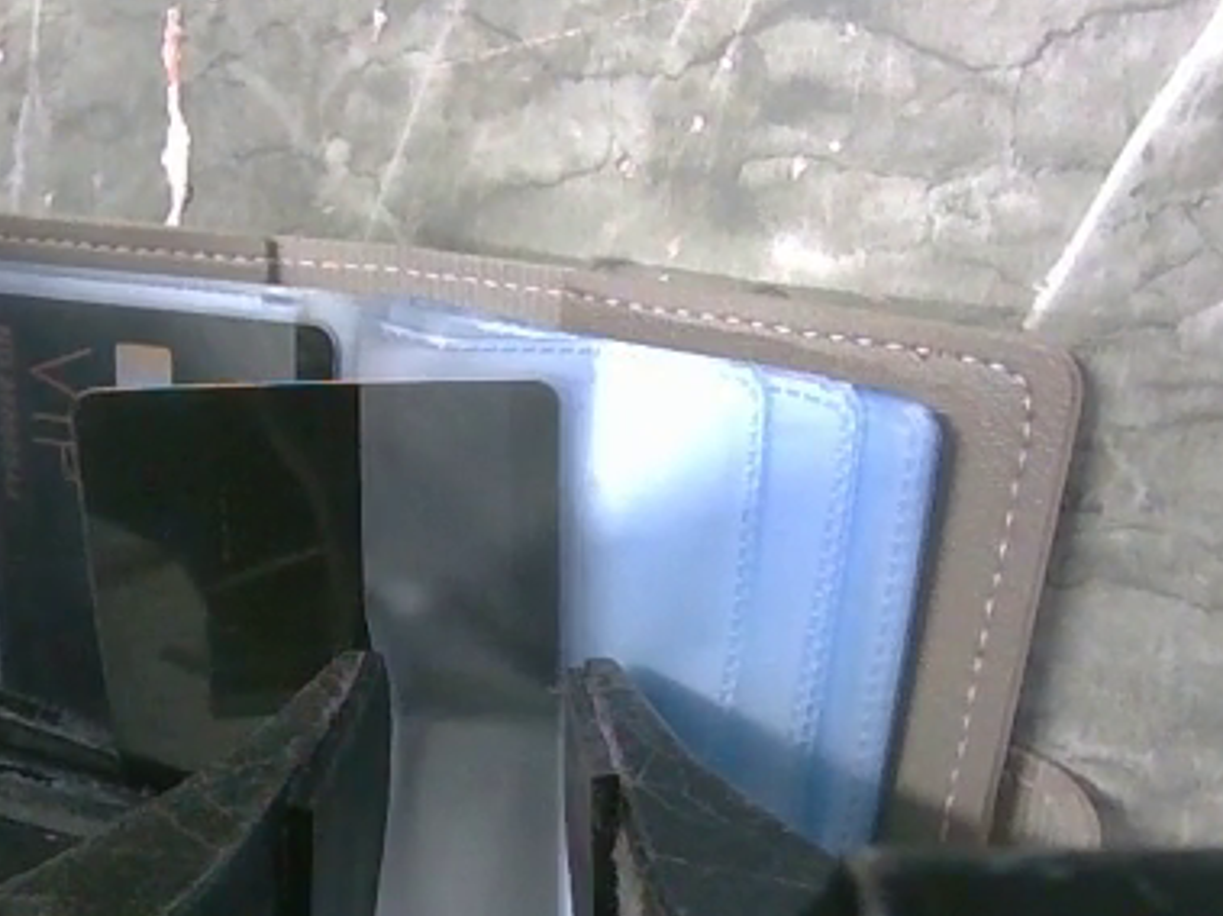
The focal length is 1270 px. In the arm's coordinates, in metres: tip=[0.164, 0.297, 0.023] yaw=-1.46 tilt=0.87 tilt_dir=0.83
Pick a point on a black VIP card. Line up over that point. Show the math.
Black VIP card: at (46, 346)
Where the gripper would land: (544, 652)
Offset right in the picture ≈ -0.073 m
Offset up in the picture ≈ 0.034 m
Picture right, in the arm's axes = (cos(yaw), sin(yaw)) = (cos(-1.46), sin(-1.46)) = (0.111, -0.994)
Picture up, in the arm's axes = (-sin(yaw), cos(yaw)) = (0.994, 0.111)
Move = offset right · picture right + offset up · picture up = -0.073 · (0.111, -0.994) + 0.034 · (0.994, 0.111) = (0.026, 0.076) m
New position = tip + move = (0.164, 0.297) + (0.026, 0.076) = (0.190, 0.373) m
Distance to move = √(0.026² + 0.076²) = 0.080 m
Lined up to begin with (within 0.02 m)? 0.080 ≥ 0.02, so no
